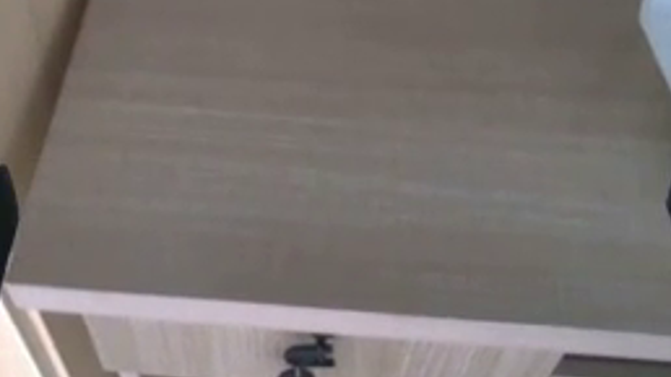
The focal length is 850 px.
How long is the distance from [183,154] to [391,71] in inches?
5.81

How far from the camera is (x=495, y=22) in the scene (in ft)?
1.968

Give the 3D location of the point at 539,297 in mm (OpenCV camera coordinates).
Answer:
(107, 59, 471)

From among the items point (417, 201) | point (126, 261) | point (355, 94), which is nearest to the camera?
point (126, 261)

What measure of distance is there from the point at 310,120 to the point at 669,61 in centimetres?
20.1

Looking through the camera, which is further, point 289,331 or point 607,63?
point 607,63

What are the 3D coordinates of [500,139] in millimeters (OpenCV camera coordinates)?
(98, -29, 537)

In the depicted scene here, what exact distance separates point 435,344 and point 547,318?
80mm

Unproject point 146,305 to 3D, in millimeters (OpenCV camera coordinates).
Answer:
(-103, 64, 458)

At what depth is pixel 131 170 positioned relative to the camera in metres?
0.500

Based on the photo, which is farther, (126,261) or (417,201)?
(417,201)

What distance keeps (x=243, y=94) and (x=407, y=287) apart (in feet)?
0.540

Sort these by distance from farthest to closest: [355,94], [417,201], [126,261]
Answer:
[355,94]
[417,201]
[126,261]

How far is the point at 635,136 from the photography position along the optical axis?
21.59 inches

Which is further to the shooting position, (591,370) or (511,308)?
(591,370)

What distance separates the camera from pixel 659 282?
485mm

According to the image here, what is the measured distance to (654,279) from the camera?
1.592 feet

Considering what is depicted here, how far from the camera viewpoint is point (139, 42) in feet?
1.843

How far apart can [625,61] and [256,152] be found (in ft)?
0.834

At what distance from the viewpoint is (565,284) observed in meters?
0.479

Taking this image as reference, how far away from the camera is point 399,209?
1.638ft

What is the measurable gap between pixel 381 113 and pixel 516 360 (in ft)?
0.563

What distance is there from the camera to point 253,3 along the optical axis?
59.2 centimetres
